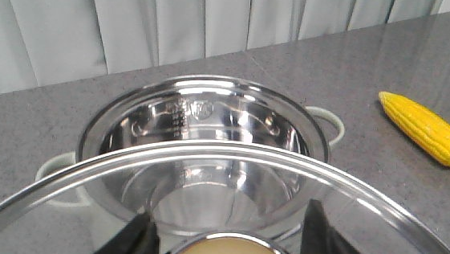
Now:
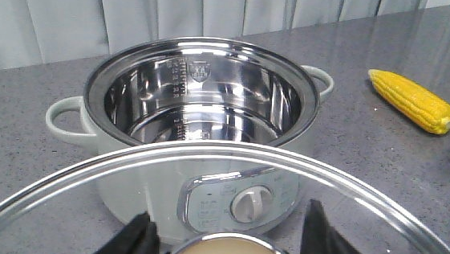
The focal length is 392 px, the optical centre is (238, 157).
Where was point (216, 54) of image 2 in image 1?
[219, 93]
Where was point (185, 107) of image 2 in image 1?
hidden
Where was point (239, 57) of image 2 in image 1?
[244, 97]
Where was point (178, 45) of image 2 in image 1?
[177, 85]
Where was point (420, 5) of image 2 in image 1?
[433, 9]
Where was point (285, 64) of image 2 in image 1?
[292, 108]
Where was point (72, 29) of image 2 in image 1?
[68, 51]
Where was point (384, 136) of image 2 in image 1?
[396, 169]
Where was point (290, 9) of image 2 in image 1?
[296, 20]
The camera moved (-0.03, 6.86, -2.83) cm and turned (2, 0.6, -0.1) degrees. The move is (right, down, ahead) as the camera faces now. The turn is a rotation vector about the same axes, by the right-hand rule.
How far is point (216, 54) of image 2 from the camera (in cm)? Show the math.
Match in image 1: (219, 93)
Lens distortion: small
With the camera's turn undone = (219, 93) rotated by (-2, -0.6, 0.1) degrees = (215, 107)
Parallax in y = 107 - 54 = 53 px
Pixels from centre = 107 - 157 = -50 px
Depth = (focal length * move down - pixels from centre * move ahead) / parallax = (392 * 6.86 - (-50) * (-2.83)) / 53 = (2689.12 - 141.5) / 53 = 2547.62 / 53 = 48.1 cm
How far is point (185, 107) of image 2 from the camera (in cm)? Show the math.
Match in image 1: hidden, so can't triangulate
Depth by eye: about 50.7 cm
